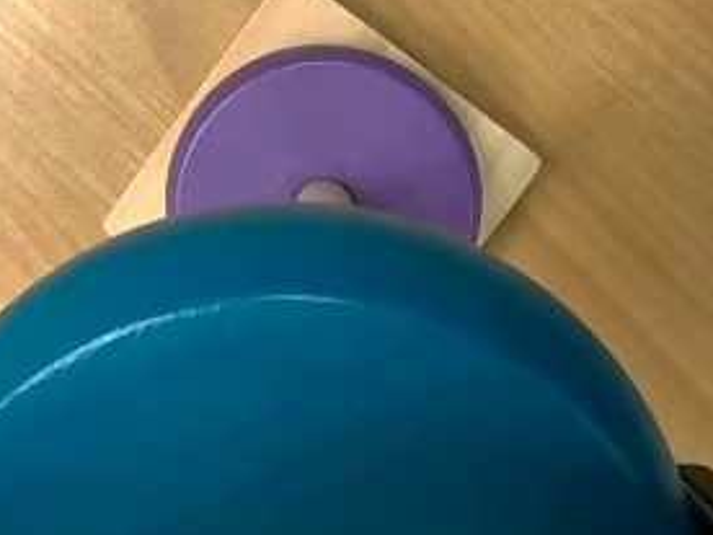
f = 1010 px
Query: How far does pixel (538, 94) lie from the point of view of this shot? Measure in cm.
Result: 27.7 cm
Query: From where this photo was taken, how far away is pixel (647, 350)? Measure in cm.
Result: 29.9 cm
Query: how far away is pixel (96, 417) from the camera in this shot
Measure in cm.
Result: 7.2 cm
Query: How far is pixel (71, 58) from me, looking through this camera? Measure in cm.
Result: 26.6 cm
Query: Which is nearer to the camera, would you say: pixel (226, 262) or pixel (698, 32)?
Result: Pixel (226, 262)
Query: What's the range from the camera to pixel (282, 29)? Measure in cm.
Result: 24.8 cm
